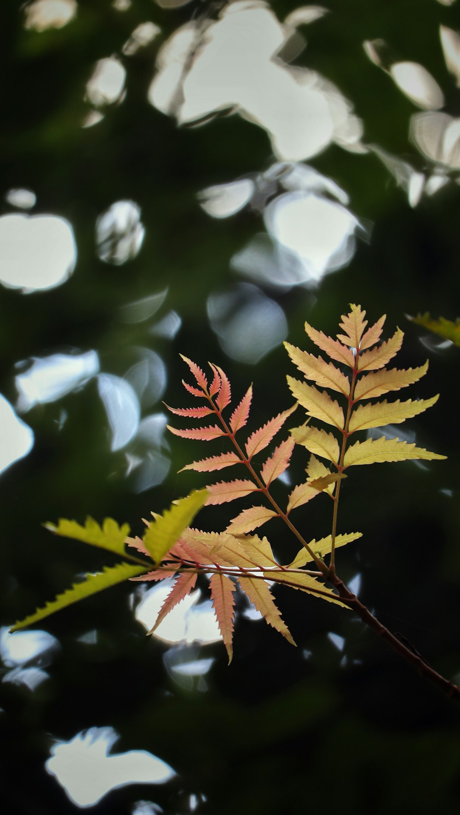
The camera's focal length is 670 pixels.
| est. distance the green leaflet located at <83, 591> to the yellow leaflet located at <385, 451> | 13.3cm |
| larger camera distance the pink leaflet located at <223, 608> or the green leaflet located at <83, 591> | the pink leaflet |
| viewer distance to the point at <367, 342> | 28.8cm |
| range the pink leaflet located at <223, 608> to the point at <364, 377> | 11.4cm |
